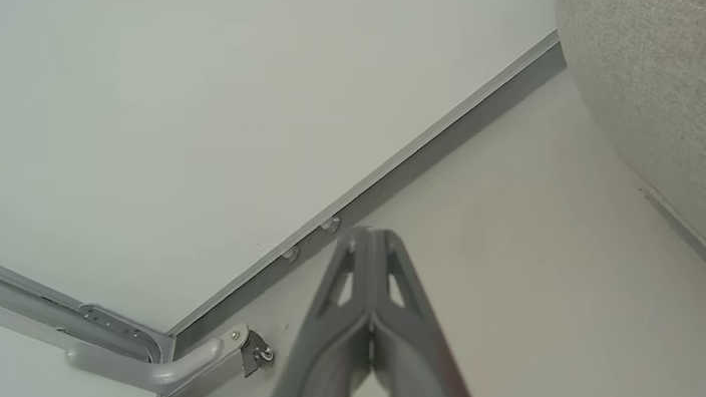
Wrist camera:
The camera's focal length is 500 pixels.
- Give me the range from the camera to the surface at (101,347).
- 32.9 in.
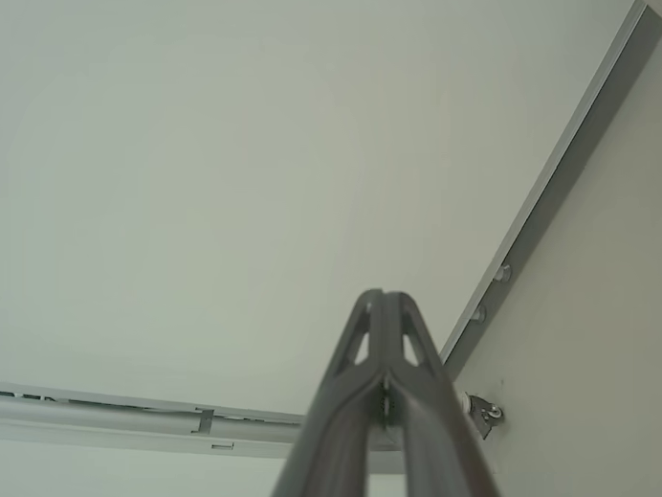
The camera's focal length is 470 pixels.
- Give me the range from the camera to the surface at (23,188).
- 25.2 in.
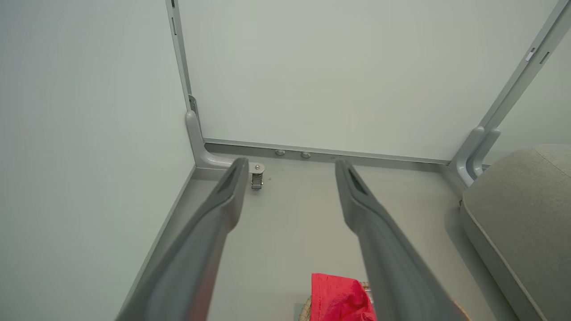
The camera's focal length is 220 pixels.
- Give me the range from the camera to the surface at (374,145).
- 30.2 in.
